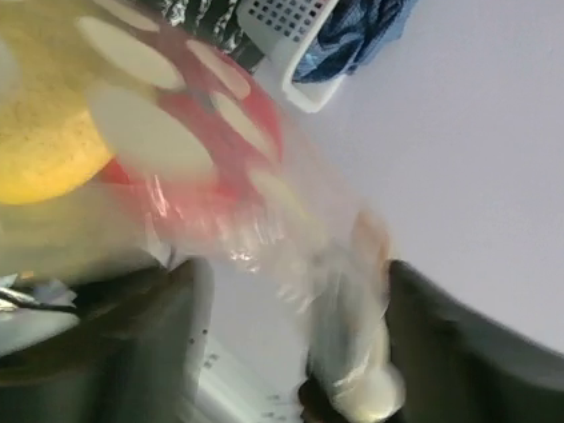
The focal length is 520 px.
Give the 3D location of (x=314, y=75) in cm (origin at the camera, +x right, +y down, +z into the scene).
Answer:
(4.4, -18.5, 70.1)

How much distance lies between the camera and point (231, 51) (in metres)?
0.66

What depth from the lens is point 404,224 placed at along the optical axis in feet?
2.58

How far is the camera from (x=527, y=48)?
2.382 ft

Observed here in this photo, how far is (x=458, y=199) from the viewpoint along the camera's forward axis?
30.15 inches

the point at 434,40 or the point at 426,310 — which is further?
the point at 434,40

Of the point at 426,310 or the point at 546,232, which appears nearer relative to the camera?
the point at 426,310

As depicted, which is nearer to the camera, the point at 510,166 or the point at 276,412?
the point at 276,412

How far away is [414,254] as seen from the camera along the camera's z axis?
0.79 metres

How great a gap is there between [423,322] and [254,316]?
759 mm

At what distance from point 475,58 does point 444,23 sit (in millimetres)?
69

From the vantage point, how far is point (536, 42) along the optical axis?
72.2 centimetres

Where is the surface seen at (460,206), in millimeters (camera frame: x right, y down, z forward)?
(267, -8, 766)

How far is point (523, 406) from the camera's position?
0.07 m

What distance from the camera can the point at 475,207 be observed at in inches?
29.94

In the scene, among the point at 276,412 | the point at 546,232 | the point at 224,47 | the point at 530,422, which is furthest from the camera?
the point at 546,232

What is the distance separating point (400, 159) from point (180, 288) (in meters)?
0.68

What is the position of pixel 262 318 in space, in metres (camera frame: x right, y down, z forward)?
(-0.032, 0.174, 0.855)

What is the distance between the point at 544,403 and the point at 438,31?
0.78 m

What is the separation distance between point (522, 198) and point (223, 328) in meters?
0.51

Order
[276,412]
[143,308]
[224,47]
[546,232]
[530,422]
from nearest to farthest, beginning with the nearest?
[530,422] → [143,308] → [276,412] → [224,47] → [546,232]

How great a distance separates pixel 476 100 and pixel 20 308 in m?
0.66

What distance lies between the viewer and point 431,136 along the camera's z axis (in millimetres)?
768
